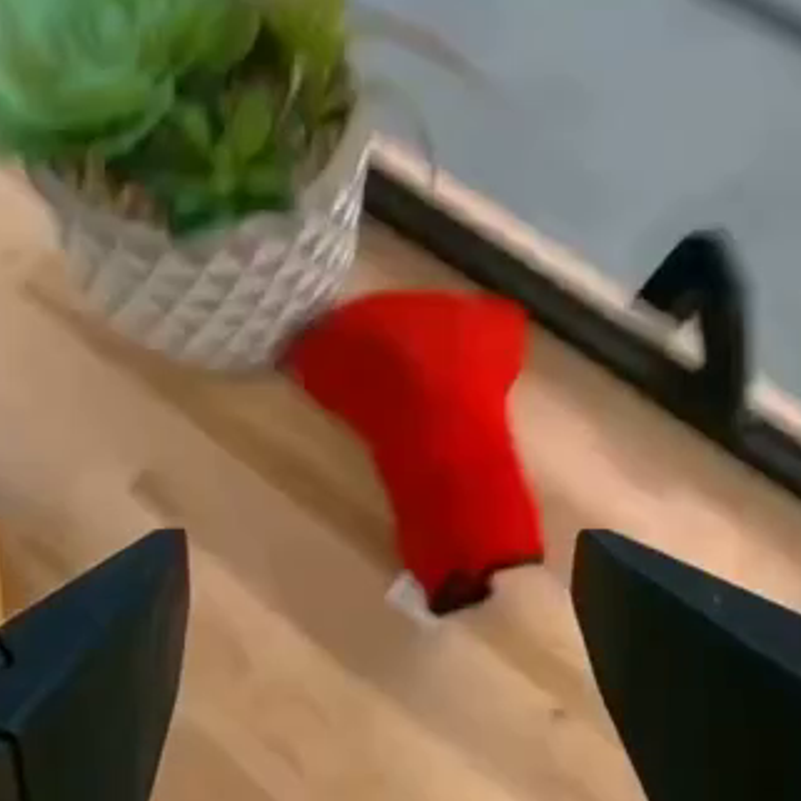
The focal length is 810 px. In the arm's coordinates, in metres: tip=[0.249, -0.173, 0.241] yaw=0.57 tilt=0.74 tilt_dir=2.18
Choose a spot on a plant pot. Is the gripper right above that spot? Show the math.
Plant pot: pixel (210, 275)
Where the gripper would land: (362, 683)
Offset right in the image ≈ -0.054 m
Offset up in the image ≈ 0.132 m
Image right, in the arm's axes = (cos(yaw), sin(yaw)) = (cos(0.57), sin(0.57)) = (0.842, 0.540)
Image up, in the arm's axes = (-sin(yaw), cos(yaw)) = (-0.540, 0.842)
Move = offset right · image right + offset up · image up = -0.054 · (0.842, 0.540) + 0.132 · (-0.540, 0.842) = (-0.117, 0.082) m
New position = tip + move = (0.249, -0.173) + (-0.117, 0.082) = (0.132, -0.091) m
Distance to move = √((-0.117)² + 0.082²) = 0.143 m
Lined up (within 0.02 m)? 0.143 ≥ 0.02, so no
